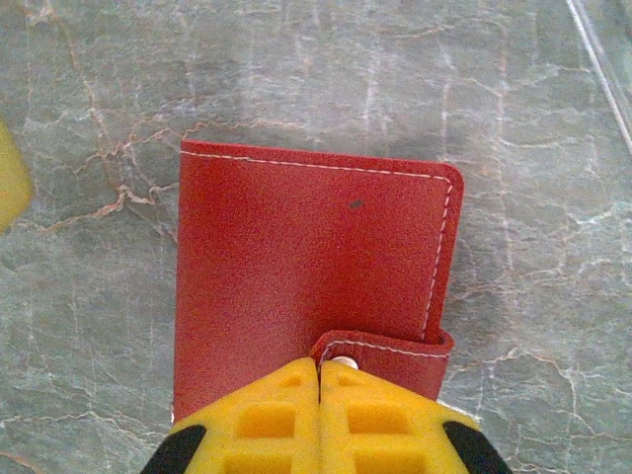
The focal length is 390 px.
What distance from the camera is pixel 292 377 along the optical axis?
82 mm

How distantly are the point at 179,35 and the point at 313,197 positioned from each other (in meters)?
0.074

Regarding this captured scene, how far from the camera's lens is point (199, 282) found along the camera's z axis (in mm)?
105

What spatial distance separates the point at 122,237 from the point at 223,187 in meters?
0.062

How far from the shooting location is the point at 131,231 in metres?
0.136

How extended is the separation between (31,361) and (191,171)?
0.403 feet

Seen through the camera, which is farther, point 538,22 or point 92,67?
point 92,67

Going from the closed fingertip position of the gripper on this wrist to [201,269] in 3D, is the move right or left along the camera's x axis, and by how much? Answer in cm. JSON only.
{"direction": "left", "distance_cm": 3.2}

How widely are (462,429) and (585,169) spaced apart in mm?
78

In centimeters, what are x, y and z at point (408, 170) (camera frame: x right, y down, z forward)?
(2.0, -1.5, 8.9)

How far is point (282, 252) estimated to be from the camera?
9.8 cm

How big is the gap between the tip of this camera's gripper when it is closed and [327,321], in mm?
14

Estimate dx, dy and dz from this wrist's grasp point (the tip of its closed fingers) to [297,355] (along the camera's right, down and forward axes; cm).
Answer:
(-0.6, -0.3, 0.9)

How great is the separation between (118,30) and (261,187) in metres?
0.081

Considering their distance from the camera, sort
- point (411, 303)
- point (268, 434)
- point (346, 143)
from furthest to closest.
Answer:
point (346, 143), point (411, 303), point (268, 434)

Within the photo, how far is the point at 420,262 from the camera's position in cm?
9.2

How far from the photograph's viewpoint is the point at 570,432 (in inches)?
4.41

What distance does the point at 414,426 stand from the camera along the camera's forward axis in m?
0.064

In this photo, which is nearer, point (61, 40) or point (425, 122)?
point (425, 122)

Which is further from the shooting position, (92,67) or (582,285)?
(92,67)

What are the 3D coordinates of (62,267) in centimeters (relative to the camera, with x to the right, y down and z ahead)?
(-9.8, 1.3, 14.5)

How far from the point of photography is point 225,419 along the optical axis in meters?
0.066

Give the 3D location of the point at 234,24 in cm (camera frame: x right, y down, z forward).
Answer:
(-2.6, -6.4, 11.6)

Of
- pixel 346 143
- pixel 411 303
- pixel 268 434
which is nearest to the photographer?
pixel 268 434

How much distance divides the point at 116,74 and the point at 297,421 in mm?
124

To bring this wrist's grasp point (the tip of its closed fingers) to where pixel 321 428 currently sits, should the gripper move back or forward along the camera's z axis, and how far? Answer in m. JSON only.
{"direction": "back", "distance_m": 0.030}

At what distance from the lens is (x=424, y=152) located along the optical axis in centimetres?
11.0
